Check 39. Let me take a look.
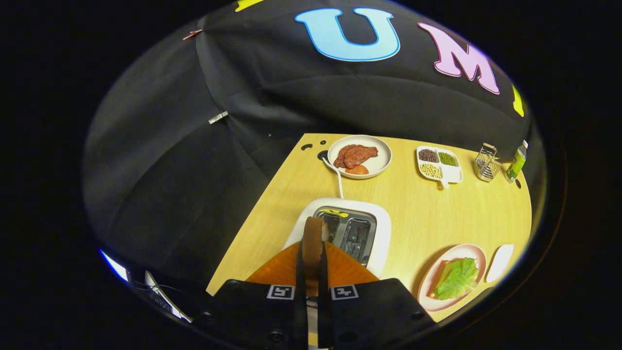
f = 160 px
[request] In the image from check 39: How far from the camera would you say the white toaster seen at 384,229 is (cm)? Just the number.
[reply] 16.6
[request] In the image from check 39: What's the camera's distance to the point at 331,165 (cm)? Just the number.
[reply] 47.9
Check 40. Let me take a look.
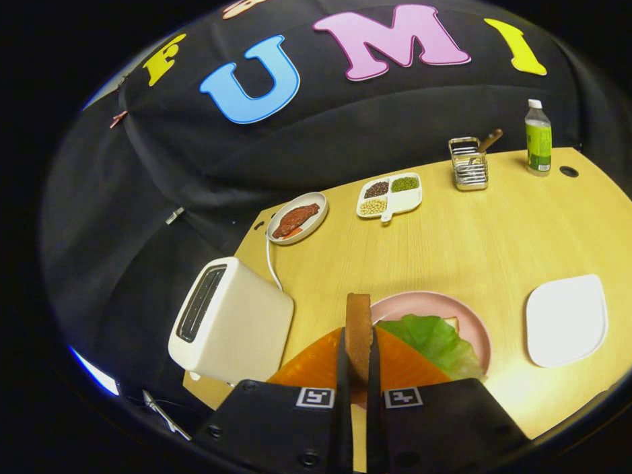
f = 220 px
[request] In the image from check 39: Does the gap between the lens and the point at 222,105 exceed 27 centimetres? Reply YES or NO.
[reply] YES
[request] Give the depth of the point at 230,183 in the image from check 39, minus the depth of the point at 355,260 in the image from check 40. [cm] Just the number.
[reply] 32.1
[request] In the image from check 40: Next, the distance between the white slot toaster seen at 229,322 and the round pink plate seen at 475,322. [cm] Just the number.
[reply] 31.6
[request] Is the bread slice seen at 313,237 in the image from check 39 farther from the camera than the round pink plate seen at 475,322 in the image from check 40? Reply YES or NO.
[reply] NO
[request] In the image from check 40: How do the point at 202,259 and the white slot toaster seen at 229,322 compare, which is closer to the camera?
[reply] white slot toaster seen at 229,322
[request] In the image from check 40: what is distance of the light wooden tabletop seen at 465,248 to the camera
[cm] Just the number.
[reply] 29.6
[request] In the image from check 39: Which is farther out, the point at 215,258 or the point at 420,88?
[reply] point at 215,258
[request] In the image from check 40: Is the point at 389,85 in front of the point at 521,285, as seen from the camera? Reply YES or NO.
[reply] NO
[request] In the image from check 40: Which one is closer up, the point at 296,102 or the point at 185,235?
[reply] point at 296,102
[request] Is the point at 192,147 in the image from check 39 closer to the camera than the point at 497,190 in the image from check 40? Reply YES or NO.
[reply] NO
